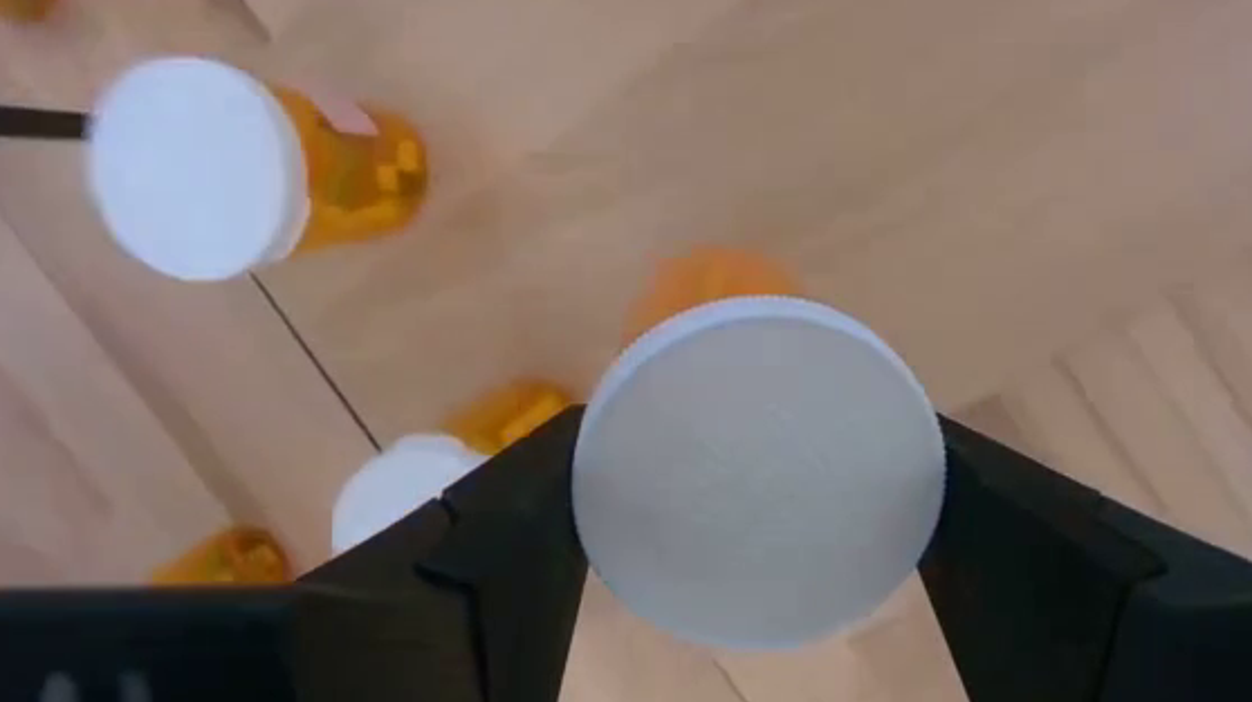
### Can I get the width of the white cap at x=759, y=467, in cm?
About 4.4 cm

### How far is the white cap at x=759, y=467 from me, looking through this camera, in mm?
About 85 mm

